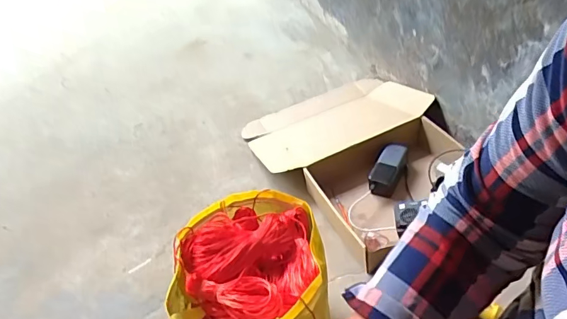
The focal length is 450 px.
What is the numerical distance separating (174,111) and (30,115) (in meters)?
0.533

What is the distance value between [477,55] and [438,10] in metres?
0.139

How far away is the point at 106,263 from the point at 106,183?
0.865 feet

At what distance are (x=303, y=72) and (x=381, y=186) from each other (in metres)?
0.510

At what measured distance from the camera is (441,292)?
36.3 centimetres

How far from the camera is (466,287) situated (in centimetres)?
37.3

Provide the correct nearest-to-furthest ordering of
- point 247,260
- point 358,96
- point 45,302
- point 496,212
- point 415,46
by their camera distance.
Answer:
point 496,212 → point 247,260 → point 45,302 → point 415,46 → point 358,96

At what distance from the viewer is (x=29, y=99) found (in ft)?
5.149

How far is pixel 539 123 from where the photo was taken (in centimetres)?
29.2

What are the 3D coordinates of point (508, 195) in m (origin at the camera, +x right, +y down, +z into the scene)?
(0.170, 0.027, 0.338)

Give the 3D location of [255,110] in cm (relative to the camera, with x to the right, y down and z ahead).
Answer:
(-7.9, -13.8, 125.6)

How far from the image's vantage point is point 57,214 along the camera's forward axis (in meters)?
1.120

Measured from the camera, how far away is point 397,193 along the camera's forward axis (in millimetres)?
972

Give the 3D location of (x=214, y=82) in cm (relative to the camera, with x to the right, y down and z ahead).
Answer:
(-21.1, -23.4, 136.3)

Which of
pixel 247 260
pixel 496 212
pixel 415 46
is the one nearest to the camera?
pixel 496 212

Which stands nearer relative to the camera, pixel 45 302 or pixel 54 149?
pixel 45 302

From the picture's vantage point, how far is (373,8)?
1.146 meters

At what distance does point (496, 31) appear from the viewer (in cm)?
79.6

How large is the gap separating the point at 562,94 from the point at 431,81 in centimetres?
80.3

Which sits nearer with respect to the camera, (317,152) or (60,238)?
(60,238)

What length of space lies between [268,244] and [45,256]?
25.19 inches

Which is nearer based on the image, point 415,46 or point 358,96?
point 415,46

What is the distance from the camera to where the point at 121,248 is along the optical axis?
98.9 cm
